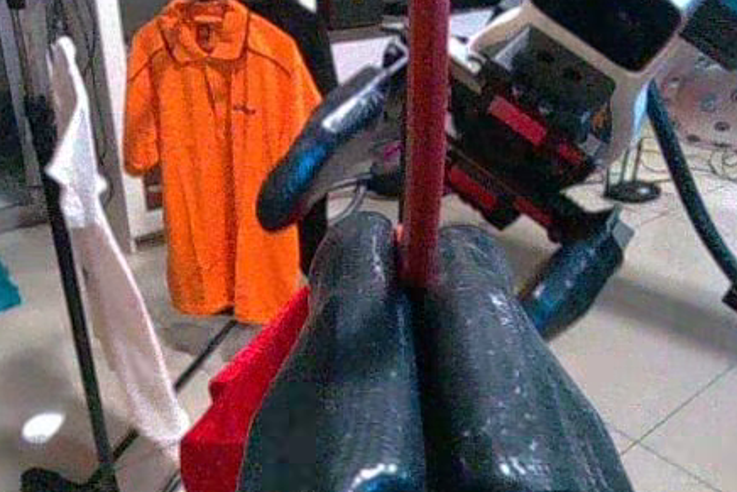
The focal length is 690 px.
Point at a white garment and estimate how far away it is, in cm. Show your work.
Pixel: (124, 328)
Edge pixels: (50, 82), (163, 447)
Apparent size = sqrt((163 - 50)^2 + (447 - 82)^2) = 382 px
Real size: about 57.9 cm
Distance = focal length * real size / apparent size = 690 * 57.9 / 382 = 104.6 cm
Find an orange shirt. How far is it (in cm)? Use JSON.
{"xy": [217, 107], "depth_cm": 130.5}
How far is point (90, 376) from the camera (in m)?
1.027
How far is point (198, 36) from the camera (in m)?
1.225
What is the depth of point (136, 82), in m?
1.276
